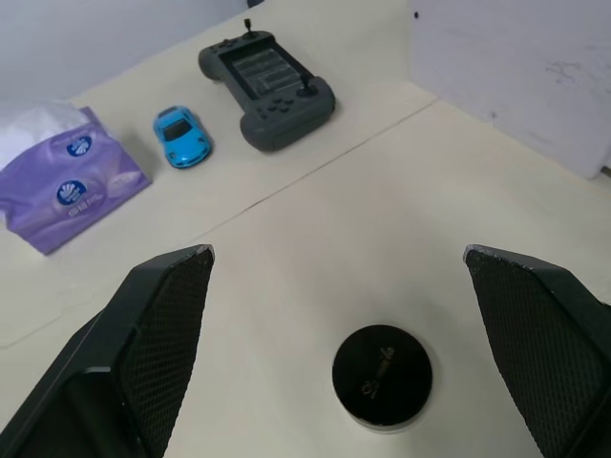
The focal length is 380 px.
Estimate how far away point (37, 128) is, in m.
0.341
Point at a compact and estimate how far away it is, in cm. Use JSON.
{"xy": [382, 375], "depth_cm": 18.8}
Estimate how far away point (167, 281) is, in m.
0.073
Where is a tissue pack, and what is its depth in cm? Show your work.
Position in the image: (67, 186)
Edge pixels: (36, 145), (91, 223)
Apparent size = √((91 − 36)² + (223 − 145)²) = 95 px
Physical size ≈ 8.3 cm
Distance from the camera = focal length × physical size / apparent size = 380 × 8.3 / 95 = 33.2 cm
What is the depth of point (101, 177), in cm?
35.0
